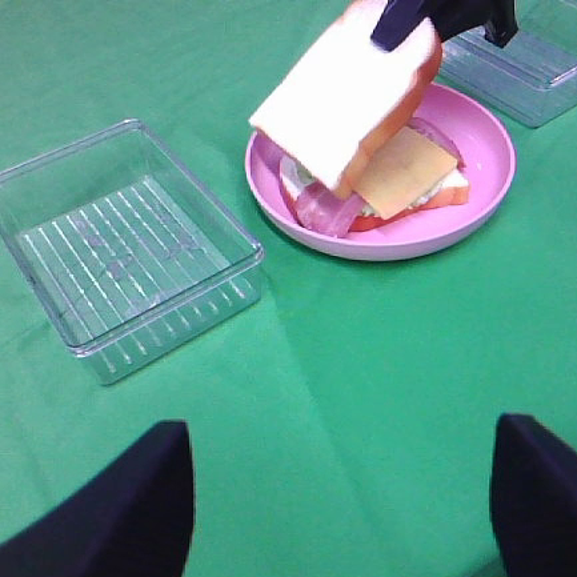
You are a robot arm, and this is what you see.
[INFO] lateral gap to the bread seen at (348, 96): 1.2 cm to the right
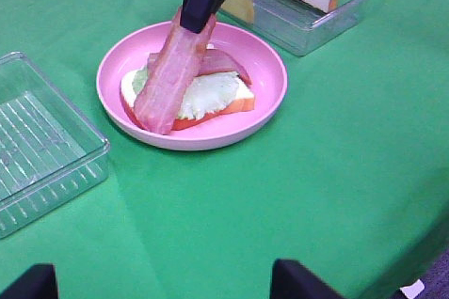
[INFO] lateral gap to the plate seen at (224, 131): 7.3 cm to the right
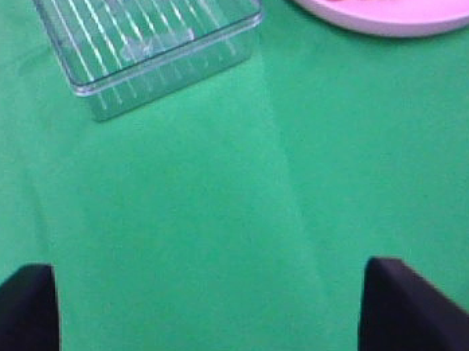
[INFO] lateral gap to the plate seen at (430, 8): 16.7 cm to the right
